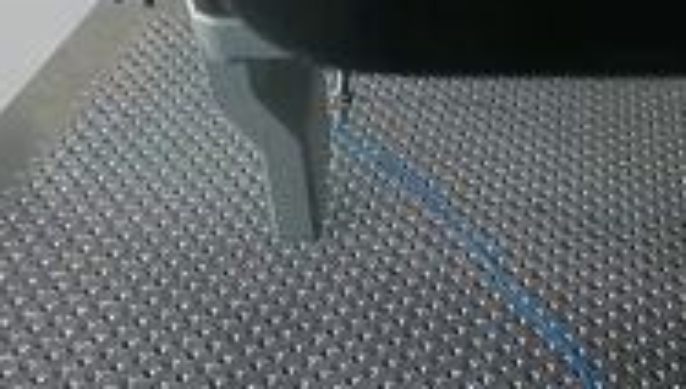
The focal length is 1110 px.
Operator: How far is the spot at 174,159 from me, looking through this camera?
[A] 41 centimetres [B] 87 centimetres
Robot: B
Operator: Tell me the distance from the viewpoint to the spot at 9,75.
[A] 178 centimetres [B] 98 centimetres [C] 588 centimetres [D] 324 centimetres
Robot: A
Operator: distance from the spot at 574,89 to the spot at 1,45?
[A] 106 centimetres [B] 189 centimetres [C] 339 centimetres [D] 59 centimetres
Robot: A
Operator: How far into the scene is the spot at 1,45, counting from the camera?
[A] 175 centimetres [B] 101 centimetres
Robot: A
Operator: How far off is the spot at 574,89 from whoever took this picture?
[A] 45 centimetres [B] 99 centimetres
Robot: B
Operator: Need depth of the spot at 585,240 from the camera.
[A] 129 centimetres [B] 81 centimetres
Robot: B
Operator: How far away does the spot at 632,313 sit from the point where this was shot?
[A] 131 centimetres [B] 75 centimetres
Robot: B
